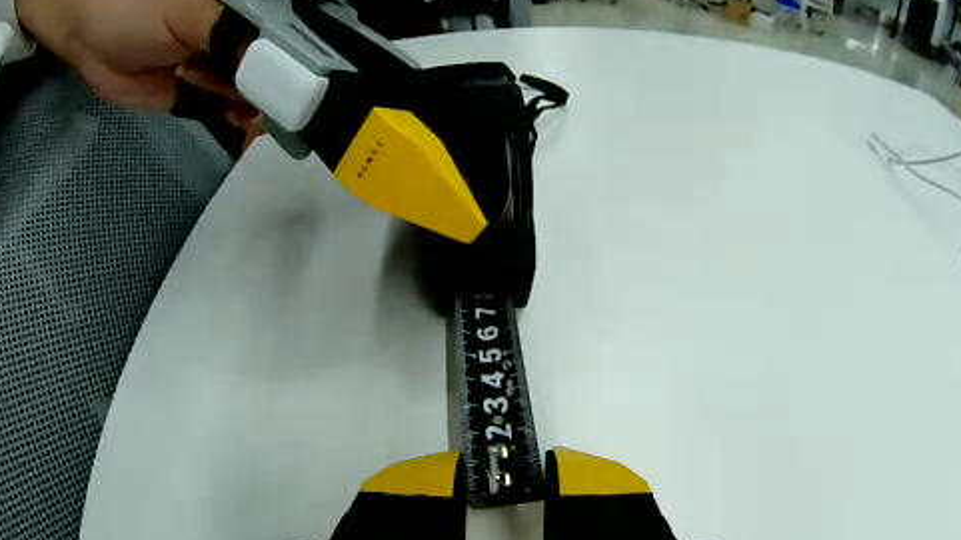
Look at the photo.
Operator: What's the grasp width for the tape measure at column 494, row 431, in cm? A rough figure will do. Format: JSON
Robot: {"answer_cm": 2}
